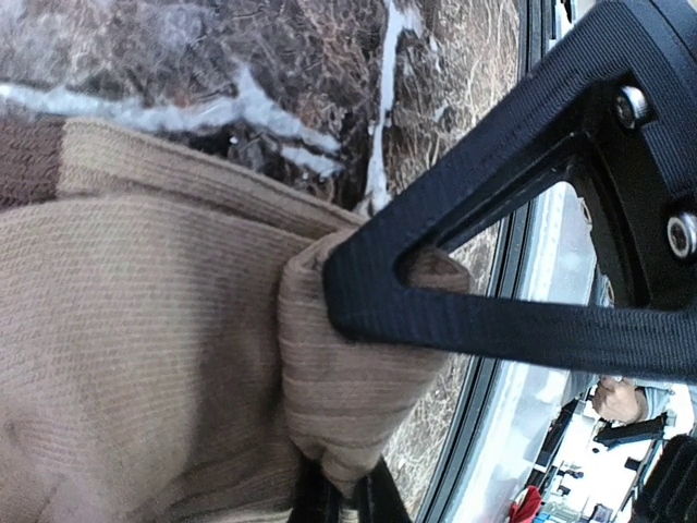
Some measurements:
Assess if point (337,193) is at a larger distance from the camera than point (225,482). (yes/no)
yes
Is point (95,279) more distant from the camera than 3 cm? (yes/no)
yes
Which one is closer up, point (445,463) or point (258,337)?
point (258,337)
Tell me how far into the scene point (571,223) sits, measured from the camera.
28.4 cm
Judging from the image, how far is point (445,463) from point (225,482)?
16.0 cm
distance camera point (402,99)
9.6 cm
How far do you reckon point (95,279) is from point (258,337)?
3.3 cm
